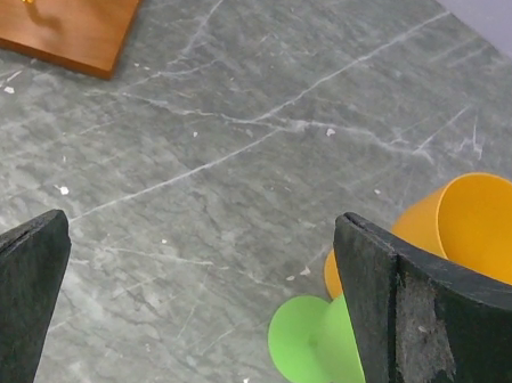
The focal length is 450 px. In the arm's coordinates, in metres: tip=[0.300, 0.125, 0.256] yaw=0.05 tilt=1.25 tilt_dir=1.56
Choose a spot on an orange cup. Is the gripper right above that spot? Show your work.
Orange cup: at (479, 221)
Where the gripper would land: (163, 290)
Error right in the picture ≈ 0.210 m
Error up in the picture ≈ 0.037 m
Picture right, in the arm's axes = (cos(yaw), sin(yaw)) = (cos(0.05), sin(0.05)) = (0.999, 0.050)
Picture up, in the arm's axes = (-sin(yaw), cos(yaw)) = (-0.050, 0.999)
Move = error right * picture right + error up * picture up = 0.210 * (0.999, 0.050) + 0.037 * (-0.050, 0.999) = (0.208, 0.047) m
Target = tip + move = (0.300, 0.125) + (0.208, 0.047) = (0.508, 0.172) m
Distance to move = sqrt(0.208^2 + 0.047^2) = 0.213 m
Lined up (within 0.02 m)? 0.213 >= 0.02, so no
